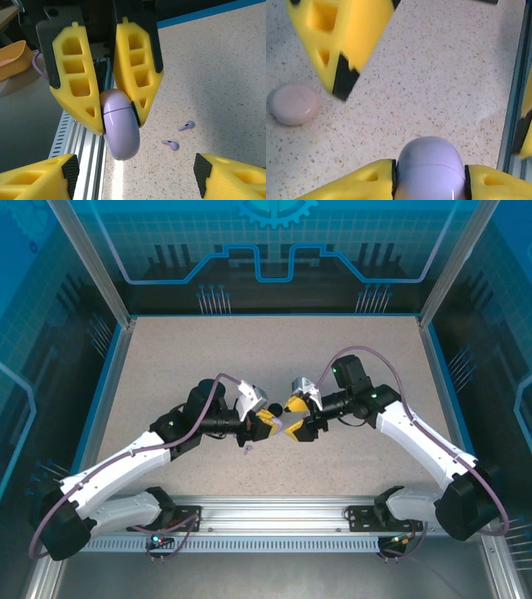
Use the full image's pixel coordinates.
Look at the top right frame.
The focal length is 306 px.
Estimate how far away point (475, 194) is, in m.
0.071
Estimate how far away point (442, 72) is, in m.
0.438
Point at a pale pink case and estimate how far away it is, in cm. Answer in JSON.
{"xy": [294, 104], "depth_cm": 31.9}
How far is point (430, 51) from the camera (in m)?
0.456
